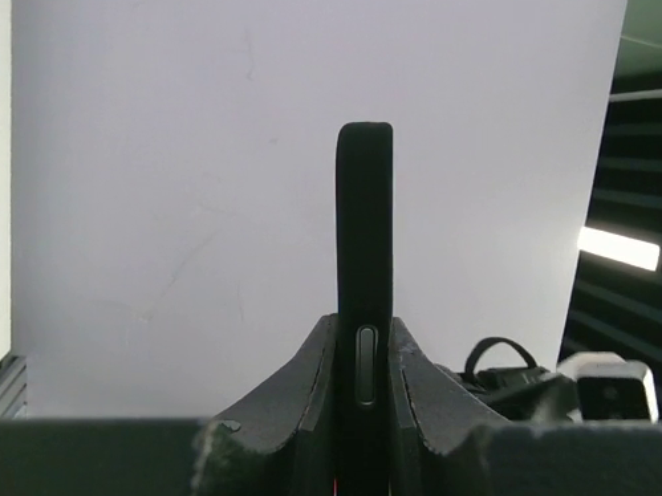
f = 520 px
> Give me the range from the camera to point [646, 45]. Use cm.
195.6
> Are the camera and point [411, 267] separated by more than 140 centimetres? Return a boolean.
False
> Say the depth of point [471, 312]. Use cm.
91.0
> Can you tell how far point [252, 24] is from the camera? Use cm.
76.0
